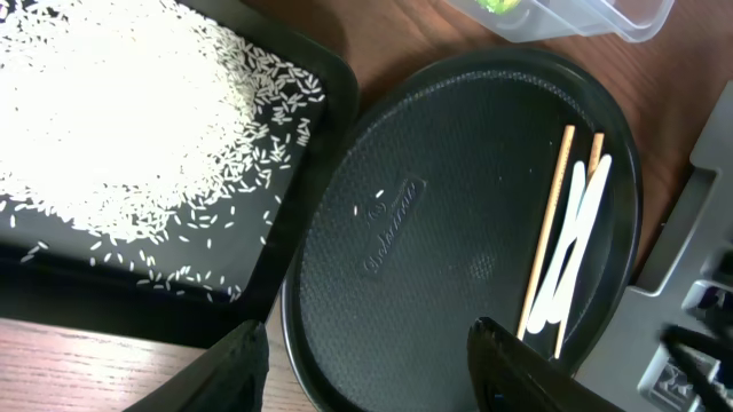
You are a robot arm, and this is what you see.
the chopstick at column 568, row 133 side-to-side offset: 7.0 inches to the right
estimated depth of the chopstick at column 568, row 133: 13.0 inches
